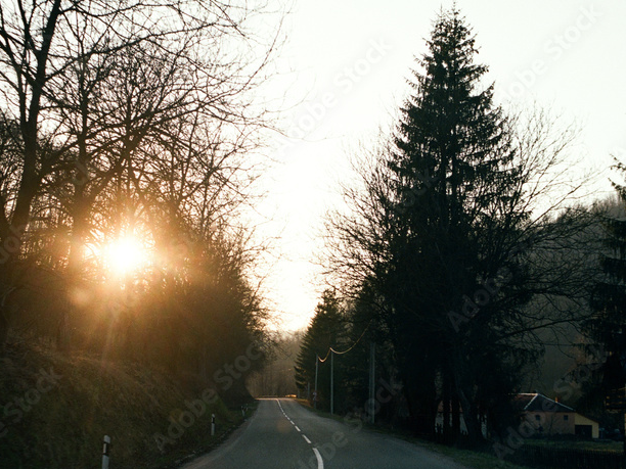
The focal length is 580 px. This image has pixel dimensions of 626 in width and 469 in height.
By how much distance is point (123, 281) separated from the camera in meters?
20.6

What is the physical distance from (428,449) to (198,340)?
58.8 feet

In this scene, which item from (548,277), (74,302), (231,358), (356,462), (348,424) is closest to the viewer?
(356,462)

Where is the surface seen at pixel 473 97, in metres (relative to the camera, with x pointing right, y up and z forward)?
(6.89, 5.93, 26.27)

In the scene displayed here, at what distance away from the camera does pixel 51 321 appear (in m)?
19.4

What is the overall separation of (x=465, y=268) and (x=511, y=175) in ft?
12.9

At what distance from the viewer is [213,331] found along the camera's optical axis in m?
35.2

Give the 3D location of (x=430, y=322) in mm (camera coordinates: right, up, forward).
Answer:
(4870, -3717, 24828)

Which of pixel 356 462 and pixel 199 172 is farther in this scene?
pixel 356 462

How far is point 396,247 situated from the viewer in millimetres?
24142

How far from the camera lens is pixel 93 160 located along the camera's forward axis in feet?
36.2

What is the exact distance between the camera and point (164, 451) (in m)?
15.5

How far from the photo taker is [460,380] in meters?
23.9

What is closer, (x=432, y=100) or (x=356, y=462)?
(x=356, y=462)

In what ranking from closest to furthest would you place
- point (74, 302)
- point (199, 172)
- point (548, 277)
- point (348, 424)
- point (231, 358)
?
point (199, 172), point (74, 302), point (548, 277), point (348, 424), point (231, 358)

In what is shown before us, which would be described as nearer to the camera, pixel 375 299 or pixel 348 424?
pixel 375 299

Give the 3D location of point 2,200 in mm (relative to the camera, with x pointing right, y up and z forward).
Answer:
(-6449, 705, 11594)

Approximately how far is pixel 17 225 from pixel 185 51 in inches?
210

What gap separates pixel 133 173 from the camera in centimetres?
1066

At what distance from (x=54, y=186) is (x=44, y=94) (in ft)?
7.44

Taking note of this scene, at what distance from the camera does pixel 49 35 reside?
10.4 m

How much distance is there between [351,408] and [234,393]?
63.3 ft

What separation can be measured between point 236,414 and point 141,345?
1367 cm
